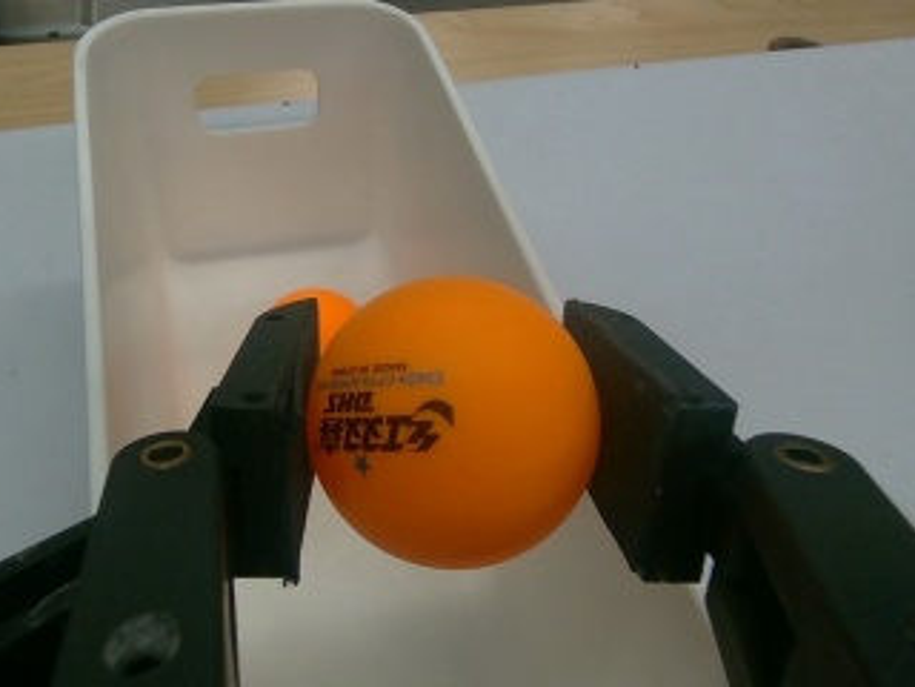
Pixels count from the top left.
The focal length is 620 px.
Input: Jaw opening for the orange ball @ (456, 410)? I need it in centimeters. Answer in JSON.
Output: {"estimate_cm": 4.1}
